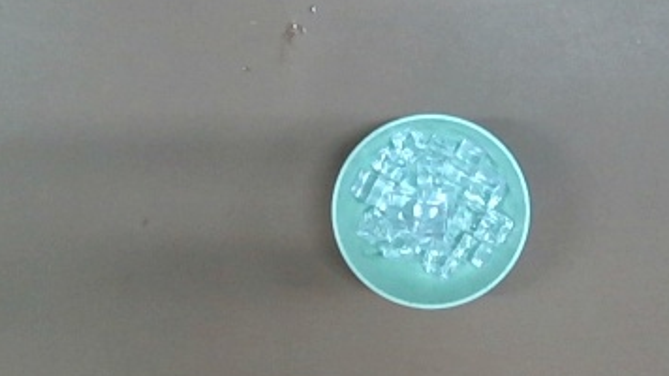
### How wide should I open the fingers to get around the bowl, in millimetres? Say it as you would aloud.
One hundred thirty-six millimetres

